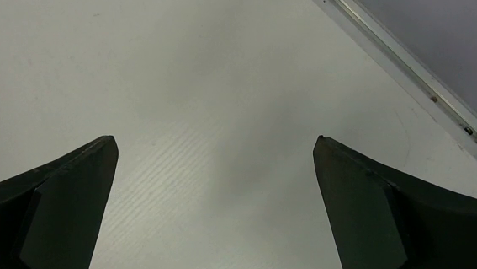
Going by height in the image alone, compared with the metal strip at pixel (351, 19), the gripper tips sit lower.
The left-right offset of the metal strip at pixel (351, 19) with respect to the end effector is 14.4 centimeters right.
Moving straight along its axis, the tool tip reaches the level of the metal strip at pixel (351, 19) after 21.0 centimeters.
